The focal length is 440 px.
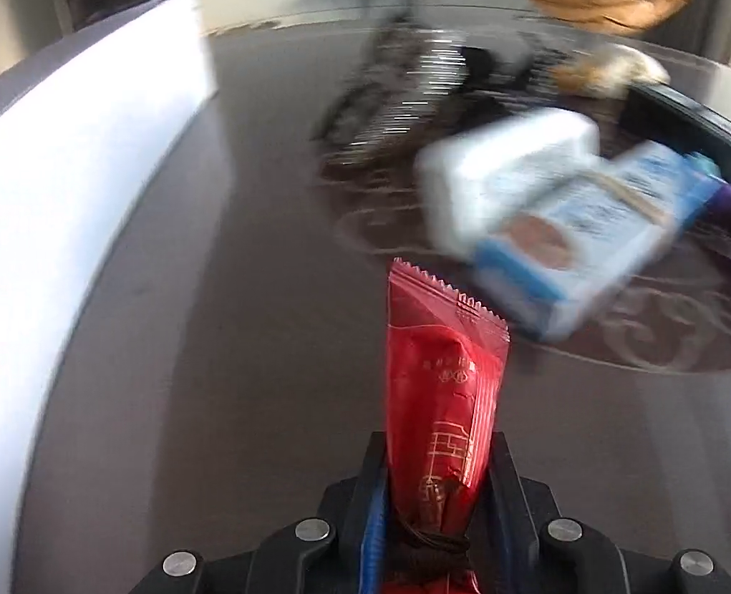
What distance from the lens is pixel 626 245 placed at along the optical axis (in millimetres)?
136

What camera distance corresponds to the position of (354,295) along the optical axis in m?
0.164

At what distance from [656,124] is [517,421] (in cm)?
23.0

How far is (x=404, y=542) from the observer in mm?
86

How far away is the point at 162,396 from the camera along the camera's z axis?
143 mm

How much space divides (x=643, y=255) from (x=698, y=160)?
9.6 centimetres

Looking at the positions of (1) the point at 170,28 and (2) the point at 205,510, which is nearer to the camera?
(2) the point at 205,510

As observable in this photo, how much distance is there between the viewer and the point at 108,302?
0.178 metres

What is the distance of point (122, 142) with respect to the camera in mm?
215

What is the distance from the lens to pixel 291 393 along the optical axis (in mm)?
139

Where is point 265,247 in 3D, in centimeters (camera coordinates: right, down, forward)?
(-4.3, -2.2, 18.8)

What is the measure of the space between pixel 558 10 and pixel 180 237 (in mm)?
1974

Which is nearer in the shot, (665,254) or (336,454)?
(336,454)

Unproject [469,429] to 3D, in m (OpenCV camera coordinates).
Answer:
(0.022, 0.028, 0.088)

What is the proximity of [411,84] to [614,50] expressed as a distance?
21.1 cm

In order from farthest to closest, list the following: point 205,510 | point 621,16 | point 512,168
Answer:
1. point 621,16
2. point 512,168
3. point 205,510

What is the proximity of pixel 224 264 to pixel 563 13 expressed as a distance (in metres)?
1.971

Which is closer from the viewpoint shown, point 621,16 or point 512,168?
point 512,168

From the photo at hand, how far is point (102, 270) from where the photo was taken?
0.194m

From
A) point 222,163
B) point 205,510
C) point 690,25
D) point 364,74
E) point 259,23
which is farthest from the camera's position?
point 259,23

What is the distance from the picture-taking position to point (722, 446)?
0.106 meters

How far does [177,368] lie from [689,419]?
0.181 m

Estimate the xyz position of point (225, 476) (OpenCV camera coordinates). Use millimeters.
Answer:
(-44, 53, 122)
